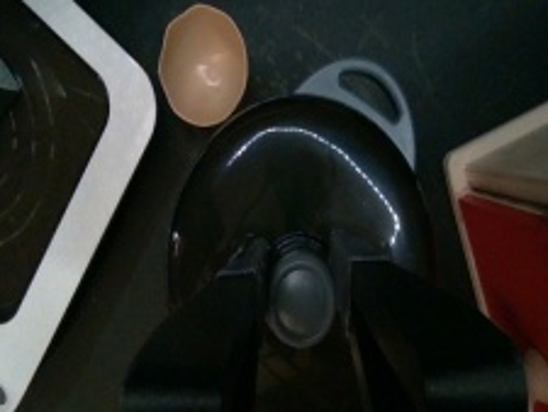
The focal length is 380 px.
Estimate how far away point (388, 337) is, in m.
0.088
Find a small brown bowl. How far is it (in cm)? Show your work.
Position in the image: (205, 59)
Edges: (159, 64), (247, 64)
Size in the image = 247 − 159 = 88 px
Physical size ≈ 4.4 cm
Depth = focal length × physical size / size in the image = 380 × 4.4 / 88 = 19.0 cm
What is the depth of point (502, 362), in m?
0.072
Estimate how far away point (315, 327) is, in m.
0.125
